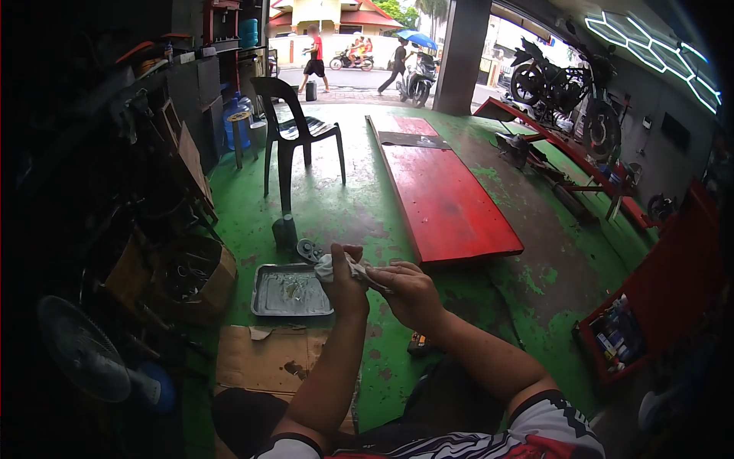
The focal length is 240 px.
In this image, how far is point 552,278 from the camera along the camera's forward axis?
1.101 meters

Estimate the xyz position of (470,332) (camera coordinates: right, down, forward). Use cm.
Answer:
(15.2, 18.9, 33.3)

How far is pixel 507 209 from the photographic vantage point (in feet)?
5.055

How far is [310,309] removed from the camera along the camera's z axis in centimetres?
89.6

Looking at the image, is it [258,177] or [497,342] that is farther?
[258,177]

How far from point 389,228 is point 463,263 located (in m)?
0.435

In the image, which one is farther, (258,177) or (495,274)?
(258,177)

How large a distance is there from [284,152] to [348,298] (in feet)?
3.453

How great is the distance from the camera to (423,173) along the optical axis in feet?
4.931

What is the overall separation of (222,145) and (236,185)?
2.020 ft

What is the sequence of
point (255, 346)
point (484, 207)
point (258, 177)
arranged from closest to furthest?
point (255, 346) → point (484, 207) → point (258, 177)

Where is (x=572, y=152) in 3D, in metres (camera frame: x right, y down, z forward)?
(1.700, -0.563, 1.487)

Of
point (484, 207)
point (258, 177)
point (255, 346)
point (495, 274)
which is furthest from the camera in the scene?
point (258, 177)

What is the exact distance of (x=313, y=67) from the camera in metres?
4.820

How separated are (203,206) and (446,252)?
4.424 ft

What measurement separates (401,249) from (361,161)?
3.015 ft

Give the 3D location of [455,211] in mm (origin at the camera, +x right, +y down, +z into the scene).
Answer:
(418, -30, 1228)

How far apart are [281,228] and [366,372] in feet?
2.308

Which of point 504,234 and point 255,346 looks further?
point 504,234

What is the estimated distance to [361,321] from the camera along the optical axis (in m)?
0.355

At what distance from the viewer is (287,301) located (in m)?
0.911

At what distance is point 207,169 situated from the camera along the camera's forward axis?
1.545m

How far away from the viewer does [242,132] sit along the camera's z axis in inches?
61.72
